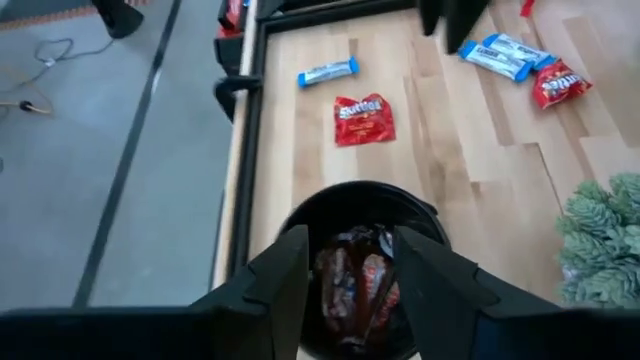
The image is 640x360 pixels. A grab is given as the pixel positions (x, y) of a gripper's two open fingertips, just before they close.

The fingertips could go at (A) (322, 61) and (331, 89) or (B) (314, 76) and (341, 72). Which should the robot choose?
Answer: A

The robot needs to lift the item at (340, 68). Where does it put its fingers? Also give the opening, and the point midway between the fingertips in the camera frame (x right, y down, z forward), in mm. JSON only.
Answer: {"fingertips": [[330, 58], [330, 90]], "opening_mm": 67, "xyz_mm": [12, -167, 495]}

